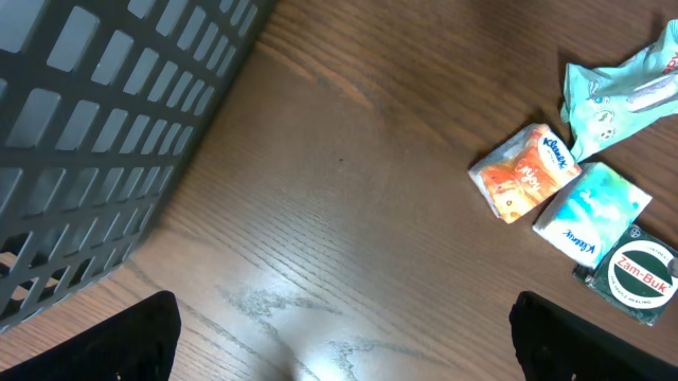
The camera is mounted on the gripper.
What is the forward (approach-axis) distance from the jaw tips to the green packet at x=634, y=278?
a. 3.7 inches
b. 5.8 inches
b
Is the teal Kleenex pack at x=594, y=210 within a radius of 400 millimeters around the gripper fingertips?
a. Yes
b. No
a
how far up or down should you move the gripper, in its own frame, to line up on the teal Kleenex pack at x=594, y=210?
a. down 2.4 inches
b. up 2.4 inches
a
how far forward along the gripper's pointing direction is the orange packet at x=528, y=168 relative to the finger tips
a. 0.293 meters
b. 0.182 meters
b
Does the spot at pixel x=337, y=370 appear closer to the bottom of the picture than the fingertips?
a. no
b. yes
b
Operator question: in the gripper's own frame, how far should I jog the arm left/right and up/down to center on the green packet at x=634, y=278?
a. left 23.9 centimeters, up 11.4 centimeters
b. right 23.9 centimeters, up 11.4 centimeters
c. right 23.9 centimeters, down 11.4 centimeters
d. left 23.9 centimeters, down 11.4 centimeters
c
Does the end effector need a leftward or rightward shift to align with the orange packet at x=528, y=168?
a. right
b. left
a
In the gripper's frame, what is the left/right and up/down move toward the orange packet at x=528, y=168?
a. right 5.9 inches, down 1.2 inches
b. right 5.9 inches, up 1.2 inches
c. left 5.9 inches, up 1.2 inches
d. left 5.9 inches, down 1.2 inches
a
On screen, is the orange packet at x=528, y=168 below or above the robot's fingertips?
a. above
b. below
a
